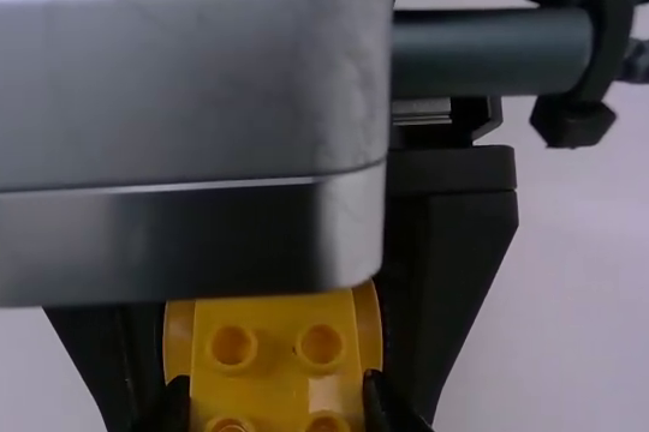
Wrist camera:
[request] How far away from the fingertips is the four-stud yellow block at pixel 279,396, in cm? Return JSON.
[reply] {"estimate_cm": 1.1}
